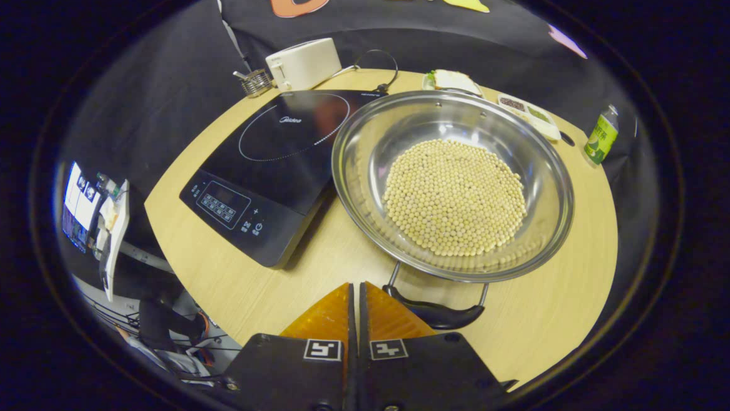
the spot at (438, 108) z-depth ... 25.7 cm
the spot at (203, 228) distance to camera ... 25.1 cm
camera depth of the spot at (219, 98) ... 52.7 cm
distance between the spot at (474, 125) and the spot at (409, 71) ... 51.5 cm
